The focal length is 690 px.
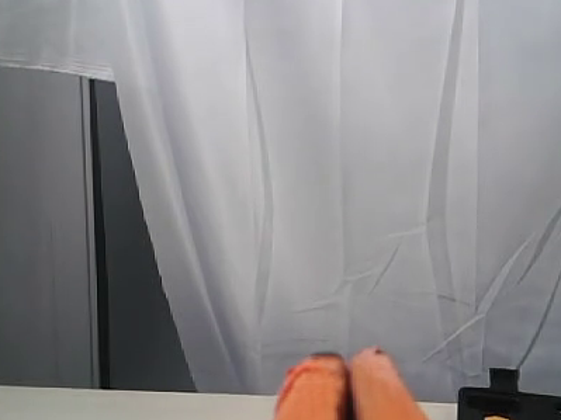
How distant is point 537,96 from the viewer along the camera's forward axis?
0.64m

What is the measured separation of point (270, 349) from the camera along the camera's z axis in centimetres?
75.7

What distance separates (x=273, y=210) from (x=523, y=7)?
0.31m

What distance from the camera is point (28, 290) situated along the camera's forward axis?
98.9cm

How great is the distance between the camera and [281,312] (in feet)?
2.45

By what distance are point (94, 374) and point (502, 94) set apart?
0.63 metres

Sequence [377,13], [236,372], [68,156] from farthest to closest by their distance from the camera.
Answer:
[68,156]
[236,372]
[377,13]

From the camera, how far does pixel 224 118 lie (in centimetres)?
71.0

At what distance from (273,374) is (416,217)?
0.780 feet

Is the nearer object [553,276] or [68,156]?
[553,276]

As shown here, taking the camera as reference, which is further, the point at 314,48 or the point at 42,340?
the point at 42,340

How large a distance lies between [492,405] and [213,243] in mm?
328

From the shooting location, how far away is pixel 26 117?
3.048ft

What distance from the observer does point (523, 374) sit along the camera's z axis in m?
0.71

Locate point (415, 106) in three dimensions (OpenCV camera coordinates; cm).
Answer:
(13.2, -10.2, 67.0)

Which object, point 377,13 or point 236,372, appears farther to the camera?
point 236,372

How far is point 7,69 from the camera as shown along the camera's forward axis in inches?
33.16

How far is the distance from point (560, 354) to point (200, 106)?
0.45 meters

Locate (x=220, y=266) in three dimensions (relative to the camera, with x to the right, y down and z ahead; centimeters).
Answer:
(-6.4, 6.0, 74.9)

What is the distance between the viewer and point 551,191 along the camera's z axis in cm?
66.2

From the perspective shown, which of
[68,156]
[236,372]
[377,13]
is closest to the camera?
[377,13]

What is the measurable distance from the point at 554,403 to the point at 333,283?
24.7 cm

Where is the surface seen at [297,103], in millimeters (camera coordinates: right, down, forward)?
(17, -107, 693)
